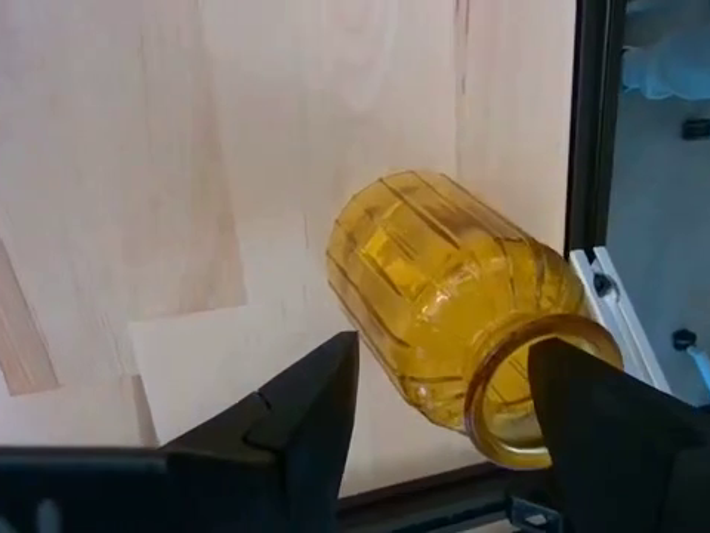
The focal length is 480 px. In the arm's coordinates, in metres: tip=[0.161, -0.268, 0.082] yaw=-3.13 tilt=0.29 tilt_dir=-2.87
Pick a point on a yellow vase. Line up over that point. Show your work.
Yellow vase: pixel (457, 290)
Spot straight below the gripper: (451, 354)
Error right in the picture ≈ 0.002 m
Error up in the picture ≈ 0.014 m
Picture right, in the arm's axes = (cos(yaw), sin(yaw)) = (cos(-3.13), sin(-3.13)) = (-1.000, -0.012)
Picture up, in the arm's axes = (-sin(yaw), cos(yaw)) = (0.012, -1.000)
Move = error right × picture right + error up × picture up = 0.002 × (-1.000, -0.012) + 0.014 × (0.012, -1.000) = (-0.002, -0.014) m
Target = tip + move = (0.161, -0.268) + (-0.002, -0.014) = (0.159, -0.282) m
Distance to move = √((-0.002)² + (-0.014)²) = 0.014 m
Lined up to begin with (within 0.02 m)? 0.014 < 0.02, so yes
